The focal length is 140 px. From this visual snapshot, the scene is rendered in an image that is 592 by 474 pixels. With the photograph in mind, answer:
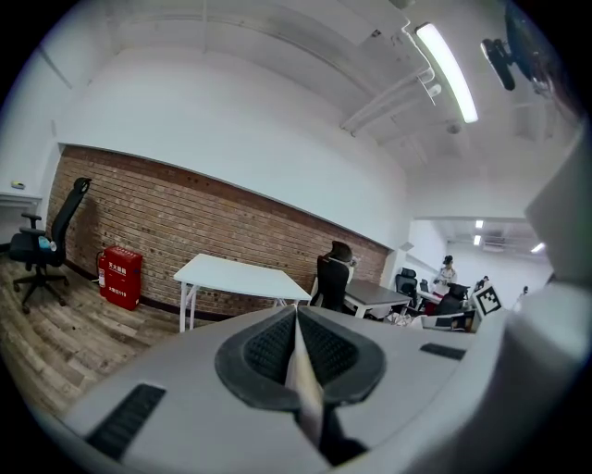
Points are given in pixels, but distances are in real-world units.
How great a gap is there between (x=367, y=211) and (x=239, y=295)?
2.04 meters

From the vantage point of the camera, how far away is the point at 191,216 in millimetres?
1155

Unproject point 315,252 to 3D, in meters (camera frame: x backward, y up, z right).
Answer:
(-1.755, -0.204, 0.258)

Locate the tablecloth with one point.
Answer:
[302,375]

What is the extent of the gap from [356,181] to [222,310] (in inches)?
91.88

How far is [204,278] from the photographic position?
2.188 ft

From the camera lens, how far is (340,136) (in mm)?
1651

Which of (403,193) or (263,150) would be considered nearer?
(263,150)

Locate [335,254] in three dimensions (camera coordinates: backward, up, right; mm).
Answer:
(-1399, -184, 408)

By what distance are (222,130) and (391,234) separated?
2918 mm

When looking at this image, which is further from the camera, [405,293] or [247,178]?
[405,293]

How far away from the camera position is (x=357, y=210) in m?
1.84

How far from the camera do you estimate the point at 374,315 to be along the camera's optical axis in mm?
2405

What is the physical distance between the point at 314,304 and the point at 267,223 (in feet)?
3.32

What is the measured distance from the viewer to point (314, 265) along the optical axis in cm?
176.5

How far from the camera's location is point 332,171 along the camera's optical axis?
5.314 ft

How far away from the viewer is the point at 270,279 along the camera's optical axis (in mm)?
1033

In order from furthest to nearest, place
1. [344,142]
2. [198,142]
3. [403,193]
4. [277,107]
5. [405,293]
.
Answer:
1. [403,193]
2. [405,293]
3. [344,142]
4. [277,107]
5. [198,142]
